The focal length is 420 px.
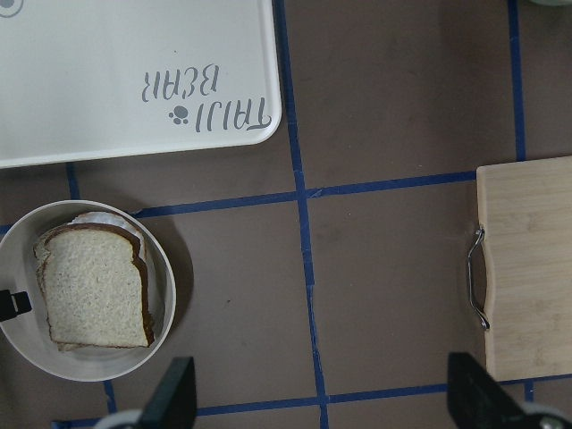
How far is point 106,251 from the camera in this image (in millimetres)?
409

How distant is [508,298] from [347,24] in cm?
33.3

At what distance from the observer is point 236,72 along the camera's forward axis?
1.412 ft

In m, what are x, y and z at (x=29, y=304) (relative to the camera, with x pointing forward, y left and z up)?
(0.448, 0.280, -0.097)

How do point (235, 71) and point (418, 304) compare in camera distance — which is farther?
point (418, 304)

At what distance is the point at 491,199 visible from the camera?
0.430 m

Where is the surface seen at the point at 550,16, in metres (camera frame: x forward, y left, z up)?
(0.422, -0.269, 0.203)

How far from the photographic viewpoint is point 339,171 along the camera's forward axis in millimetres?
444

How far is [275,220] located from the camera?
1.481 ft

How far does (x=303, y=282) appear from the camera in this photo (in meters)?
0.460

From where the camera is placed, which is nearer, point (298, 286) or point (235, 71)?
point (235, 71)

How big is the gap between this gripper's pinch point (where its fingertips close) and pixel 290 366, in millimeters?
332

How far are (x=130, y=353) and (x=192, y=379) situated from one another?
36.3 cm

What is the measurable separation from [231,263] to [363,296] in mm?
151

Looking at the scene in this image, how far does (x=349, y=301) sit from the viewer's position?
461 millimetres

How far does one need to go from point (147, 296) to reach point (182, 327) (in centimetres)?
5.3

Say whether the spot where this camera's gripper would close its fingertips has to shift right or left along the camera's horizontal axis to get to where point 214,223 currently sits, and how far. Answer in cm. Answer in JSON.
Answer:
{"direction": "left", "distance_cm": 9.1}

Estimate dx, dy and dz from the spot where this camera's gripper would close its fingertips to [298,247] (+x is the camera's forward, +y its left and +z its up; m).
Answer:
(0.295, 0.001, 0.022)

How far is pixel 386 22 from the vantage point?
16.74 inches

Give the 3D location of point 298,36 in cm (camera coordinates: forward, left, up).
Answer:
(42.8, -1.0, 18.4)

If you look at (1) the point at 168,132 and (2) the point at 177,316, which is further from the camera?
(2) the point at 177,316

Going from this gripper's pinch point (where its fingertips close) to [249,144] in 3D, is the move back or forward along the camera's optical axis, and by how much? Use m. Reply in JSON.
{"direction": "forward", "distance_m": 0.269}

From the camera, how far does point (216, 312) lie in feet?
1.528

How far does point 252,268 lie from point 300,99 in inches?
7.44
